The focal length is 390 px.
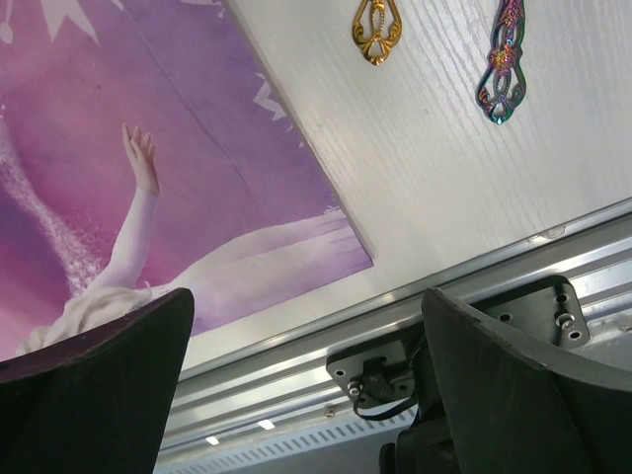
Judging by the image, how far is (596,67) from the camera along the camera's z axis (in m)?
0.203

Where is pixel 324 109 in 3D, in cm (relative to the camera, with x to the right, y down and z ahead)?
(0.5, -7.6, 22.3)

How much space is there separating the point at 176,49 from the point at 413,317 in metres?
0.241

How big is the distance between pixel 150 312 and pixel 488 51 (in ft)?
0.674

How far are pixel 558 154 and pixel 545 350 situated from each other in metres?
0.186

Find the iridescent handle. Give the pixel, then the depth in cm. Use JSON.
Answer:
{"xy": [501, 61], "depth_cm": 20.4}

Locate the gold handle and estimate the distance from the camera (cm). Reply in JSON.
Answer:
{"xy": [375, 28], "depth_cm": 20.0}

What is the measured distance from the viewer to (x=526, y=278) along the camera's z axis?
10.89 inches

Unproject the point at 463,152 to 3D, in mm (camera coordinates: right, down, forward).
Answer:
(89, -53, 232)

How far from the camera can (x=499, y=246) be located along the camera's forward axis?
0.267 metres

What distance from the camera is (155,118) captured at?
23.2cm

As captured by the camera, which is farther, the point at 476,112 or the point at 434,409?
the point at 434,409

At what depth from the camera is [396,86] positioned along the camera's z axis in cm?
21.5

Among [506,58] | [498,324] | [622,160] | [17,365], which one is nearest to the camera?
[17,365]

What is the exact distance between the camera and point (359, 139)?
0.232 metres

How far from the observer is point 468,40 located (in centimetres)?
20.0

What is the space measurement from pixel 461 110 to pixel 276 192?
0.121 meters

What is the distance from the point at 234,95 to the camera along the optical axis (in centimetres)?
22.1

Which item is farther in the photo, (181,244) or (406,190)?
(181,244)
